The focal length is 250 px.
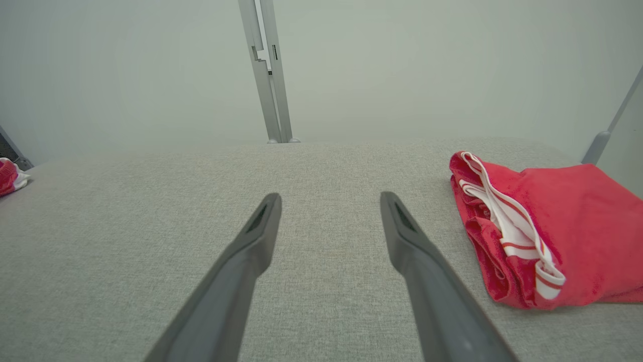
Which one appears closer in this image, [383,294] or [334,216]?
[383,294]

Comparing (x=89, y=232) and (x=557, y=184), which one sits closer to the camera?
(x=557, y=184)

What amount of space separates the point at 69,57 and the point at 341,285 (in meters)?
0.989

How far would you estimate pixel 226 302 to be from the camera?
6.3cm

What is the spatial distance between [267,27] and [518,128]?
745mm

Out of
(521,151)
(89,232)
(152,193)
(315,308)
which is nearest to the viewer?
(315,308)

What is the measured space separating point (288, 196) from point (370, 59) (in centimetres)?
48.8

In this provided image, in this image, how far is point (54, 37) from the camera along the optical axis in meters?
0.645

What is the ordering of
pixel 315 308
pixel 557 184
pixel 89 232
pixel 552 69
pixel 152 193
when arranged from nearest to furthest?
1. pixel 315 308
2. pixel 557 184
3. pixel 89 232
4. pixel 152 193
5. pixel 552 69

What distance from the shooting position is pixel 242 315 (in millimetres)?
67

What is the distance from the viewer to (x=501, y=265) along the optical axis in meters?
0.193

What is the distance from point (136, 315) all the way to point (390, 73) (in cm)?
68.0

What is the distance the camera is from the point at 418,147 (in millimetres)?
418

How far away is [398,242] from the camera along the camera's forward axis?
8.3 cm

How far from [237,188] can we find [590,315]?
0.367 metres

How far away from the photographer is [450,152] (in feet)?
1.282

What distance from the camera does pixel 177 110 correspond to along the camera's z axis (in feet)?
2.453

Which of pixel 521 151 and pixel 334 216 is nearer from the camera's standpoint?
pixel 334 216

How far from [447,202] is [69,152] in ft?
3.974

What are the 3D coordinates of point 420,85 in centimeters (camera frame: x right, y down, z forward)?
(26.4, -25.3, 65.5)

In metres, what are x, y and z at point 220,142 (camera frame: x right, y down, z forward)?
(-0.326, -0.123, 0.797)

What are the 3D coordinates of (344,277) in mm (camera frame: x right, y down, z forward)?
(20, 85, 215)

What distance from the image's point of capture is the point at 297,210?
28.8cm
